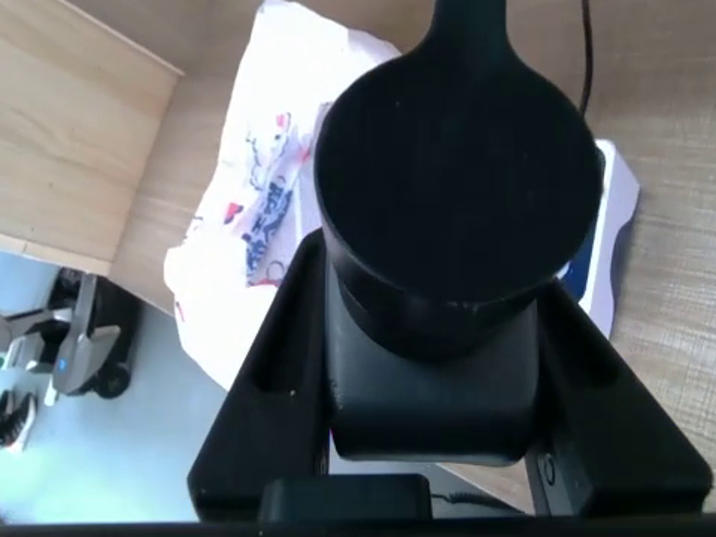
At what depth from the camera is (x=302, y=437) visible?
7.4 cm

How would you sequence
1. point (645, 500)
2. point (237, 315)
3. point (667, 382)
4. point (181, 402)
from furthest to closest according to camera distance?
point (181, 402)
point (237, 315)
point (667, 382)
point (645, 500)

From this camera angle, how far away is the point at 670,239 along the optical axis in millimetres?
282

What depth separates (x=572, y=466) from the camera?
73 millimetres

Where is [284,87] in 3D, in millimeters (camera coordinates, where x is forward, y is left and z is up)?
(441, 67, 164)

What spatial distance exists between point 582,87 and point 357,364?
332 mm

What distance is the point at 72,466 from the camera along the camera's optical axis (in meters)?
2.136

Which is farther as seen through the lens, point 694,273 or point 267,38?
point 267,38

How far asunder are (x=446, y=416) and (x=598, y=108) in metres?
0.318

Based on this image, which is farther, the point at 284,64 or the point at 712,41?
the point at 284,64

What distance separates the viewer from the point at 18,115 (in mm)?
623

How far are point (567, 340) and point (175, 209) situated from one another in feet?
2.040

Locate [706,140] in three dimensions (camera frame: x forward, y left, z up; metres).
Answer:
(0.282, -0.206, 0.076)

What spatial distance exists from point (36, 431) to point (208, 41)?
2525 millimetres

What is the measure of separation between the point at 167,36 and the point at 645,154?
2.173 ft

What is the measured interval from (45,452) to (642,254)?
2.786 m

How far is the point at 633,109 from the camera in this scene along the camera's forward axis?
31.2 centimetres

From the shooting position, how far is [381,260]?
5.6cm

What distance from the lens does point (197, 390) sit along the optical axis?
1.668 metres

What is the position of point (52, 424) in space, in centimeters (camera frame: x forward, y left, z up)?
(234.2, 145.5, -74.5)

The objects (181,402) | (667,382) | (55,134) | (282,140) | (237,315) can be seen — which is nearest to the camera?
(667,382)

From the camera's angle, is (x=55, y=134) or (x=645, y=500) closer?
(x=645, y=500)

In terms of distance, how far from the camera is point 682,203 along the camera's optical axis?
282 millimetres
